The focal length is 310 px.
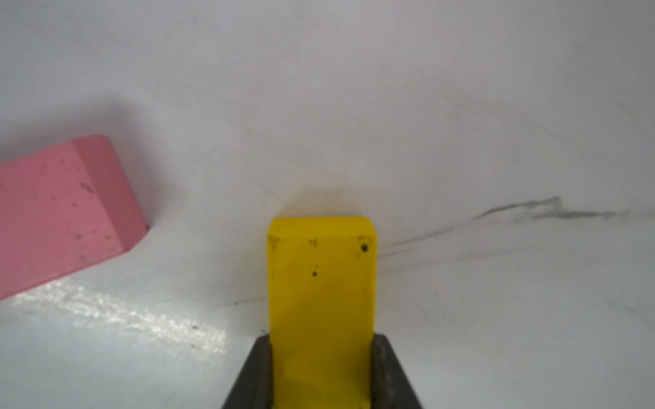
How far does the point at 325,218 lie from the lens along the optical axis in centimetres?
9.5

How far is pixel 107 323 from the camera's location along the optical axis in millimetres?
97

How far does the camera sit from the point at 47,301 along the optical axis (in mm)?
92

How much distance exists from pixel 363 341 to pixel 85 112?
3.75 inches

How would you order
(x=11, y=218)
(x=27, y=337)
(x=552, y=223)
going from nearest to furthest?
(x=11, y=218), (x=27, y=337), (x=552, y=223)

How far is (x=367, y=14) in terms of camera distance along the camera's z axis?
0.283 ft

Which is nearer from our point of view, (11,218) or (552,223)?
(11,218)

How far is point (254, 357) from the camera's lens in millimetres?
85

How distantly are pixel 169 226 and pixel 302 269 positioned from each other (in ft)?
0.14

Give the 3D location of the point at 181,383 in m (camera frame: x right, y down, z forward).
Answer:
(-0.049, 0.055, 0.106)

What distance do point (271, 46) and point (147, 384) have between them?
0.354 ft

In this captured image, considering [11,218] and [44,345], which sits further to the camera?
[44,345]

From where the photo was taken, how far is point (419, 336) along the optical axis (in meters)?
0.12

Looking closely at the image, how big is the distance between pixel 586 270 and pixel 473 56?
0.09m

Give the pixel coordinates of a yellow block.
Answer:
(322, 290)

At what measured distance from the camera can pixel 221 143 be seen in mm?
89

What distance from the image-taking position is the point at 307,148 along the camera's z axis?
0.307ft

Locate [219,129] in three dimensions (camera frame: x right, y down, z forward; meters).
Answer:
(-0.031, -0.021, 0.087)
